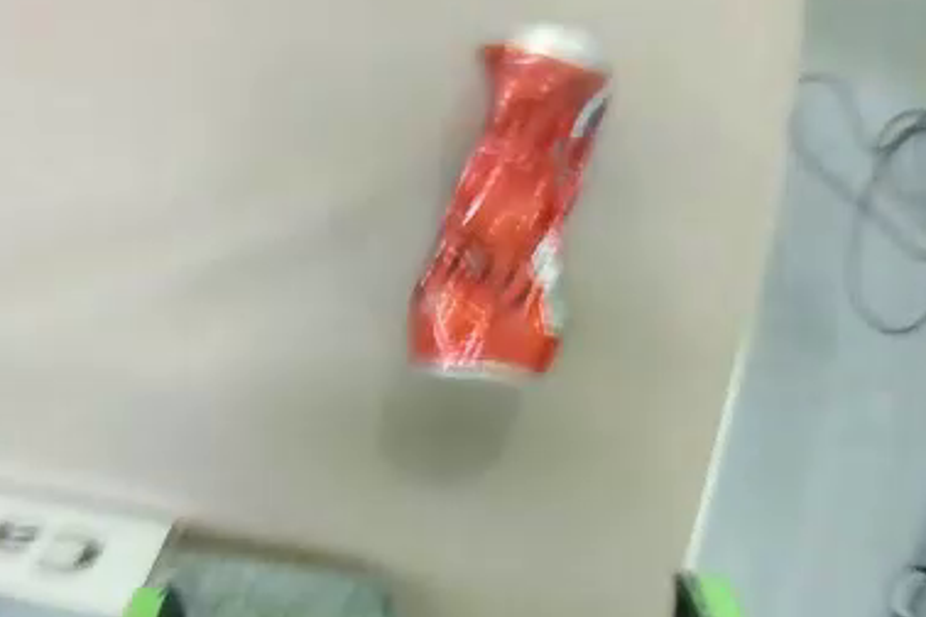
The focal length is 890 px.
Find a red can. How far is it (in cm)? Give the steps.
Pixel: (486, 302)
Edges: (475, 376), (544, 26)
Size in the image = √((544 − 475)² + (376 − 26)²) = 357 px
Actual size ≈ 12.5 cm
Distance = focal length × actual size ÷ size in the image = 890 × 12.5 ÷ 357 = 31.2 cm
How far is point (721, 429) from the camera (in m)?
0.357
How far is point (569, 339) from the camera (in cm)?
34.7
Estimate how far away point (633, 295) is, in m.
0.347
